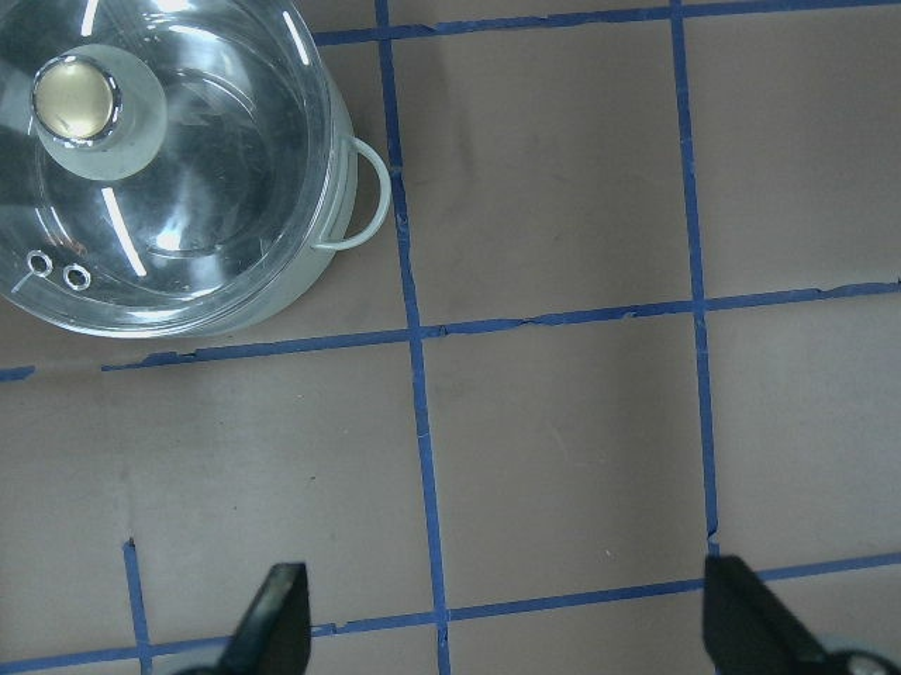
Teleop check — nudging the hand 7 inches forward, would it still be short of the lid at pixel 138,232? Return JSON.
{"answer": true}
Teleop check — nudging the hand 20 inches forward, would it still be short of the pot handle? Return JSON.
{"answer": false}
In which lateral direction, left or right, does the lid at pixel 138,232 sit relative to the gripper? Return JSON.
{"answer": "left"}
Which way is the pot handle, left or right of the gripper jaws? Return JSON.
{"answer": "left"}
